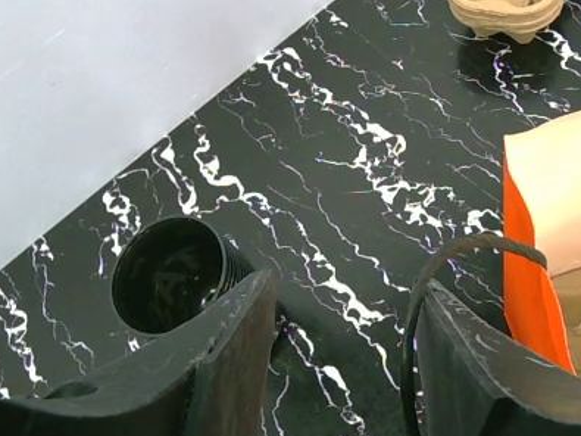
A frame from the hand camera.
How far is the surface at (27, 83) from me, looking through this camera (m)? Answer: 0.532 m
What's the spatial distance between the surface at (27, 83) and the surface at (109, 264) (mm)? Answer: 191 mm
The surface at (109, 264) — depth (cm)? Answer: 61.1 cm
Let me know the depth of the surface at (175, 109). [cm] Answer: 64.7 cm
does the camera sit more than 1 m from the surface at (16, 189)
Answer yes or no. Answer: no
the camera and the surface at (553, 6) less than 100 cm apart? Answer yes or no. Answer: yes
